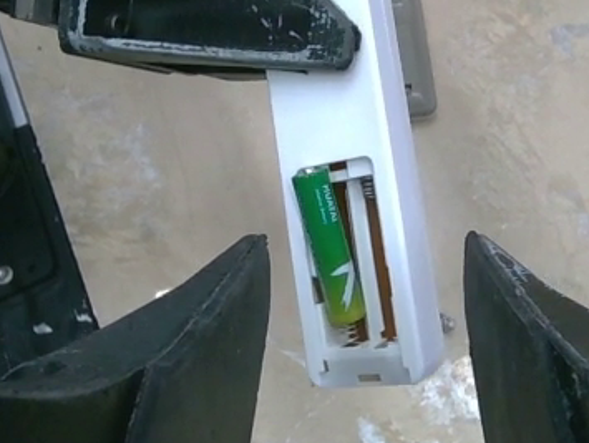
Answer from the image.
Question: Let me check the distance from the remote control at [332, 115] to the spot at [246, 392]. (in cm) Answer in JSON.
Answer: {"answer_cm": 8.2}

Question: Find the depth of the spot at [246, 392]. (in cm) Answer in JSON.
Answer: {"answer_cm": 12.4}

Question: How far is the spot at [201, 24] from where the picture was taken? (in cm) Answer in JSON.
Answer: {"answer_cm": 18.8}

